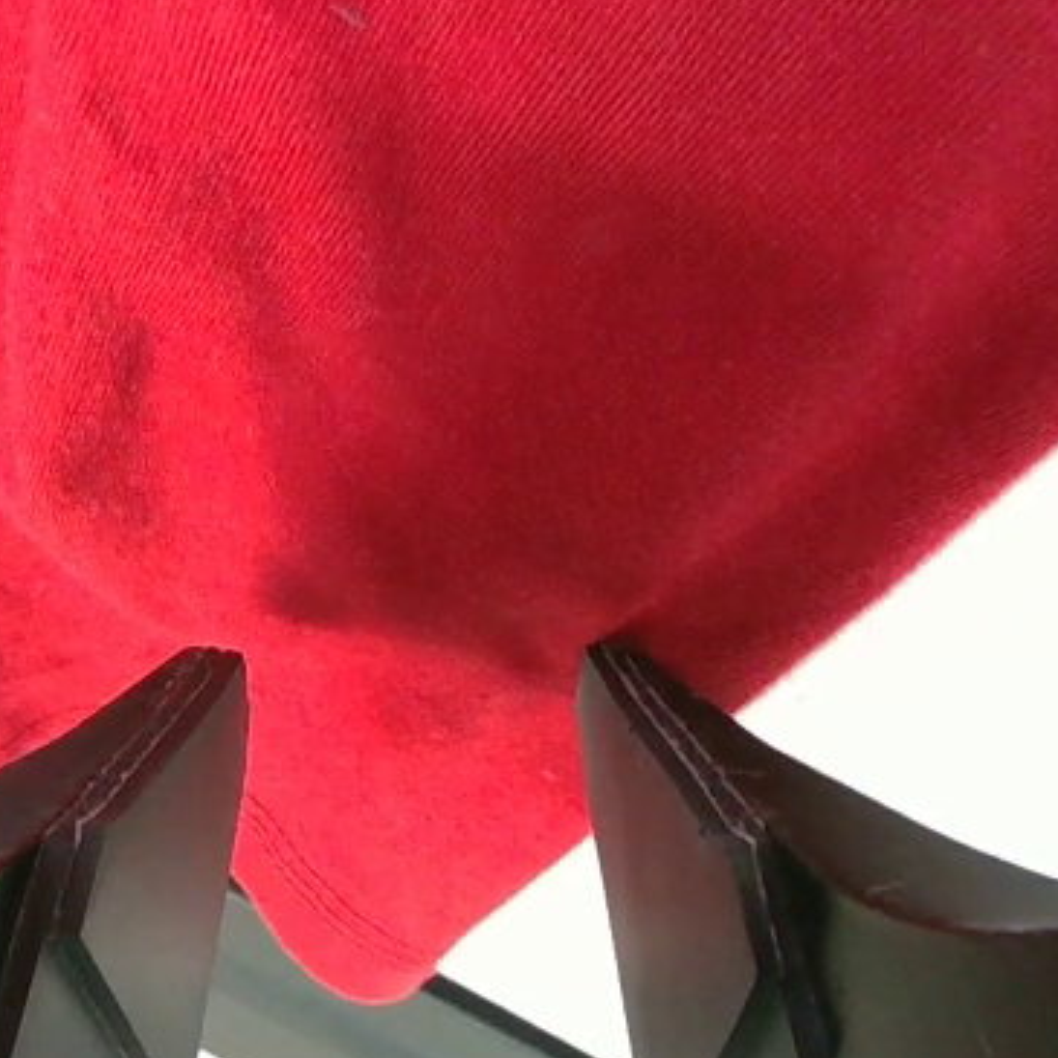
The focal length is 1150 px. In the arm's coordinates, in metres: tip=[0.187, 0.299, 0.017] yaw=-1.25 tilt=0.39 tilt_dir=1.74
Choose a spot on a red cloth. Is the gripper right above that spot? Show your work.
Red cloth: at (398, 259)
Spot straight below the gripper: (406, 631)
Gap right in the picture ~ -0.003 m
Gap up in the picture ~ 0.055 m
Picture right, in the arm's axes = (cos(yaw), sin(yaw)) = (cos(-1.25), sin(-1.25)) = (0.315, -0.949)
Picture up, in the arm's axes = (-sin(yaw), cos(yaw)) = (0.949, 0.315)
Move = gap right * picture right + gap up * picture up = -0.003 * (0.315, -0.949) + 0.055 * (0.949, 0.315) = (0.051, 0.020) m
Target = tip + move = (0.187, 0.299) + (0.051, 0.020) = (0.238, 0.319) m
Length of the move = sqrt(0.051**2 + 0.020**2) = 0.055 m
Lined up (within 0.02 m)? 0.055 >= 0.02, so no
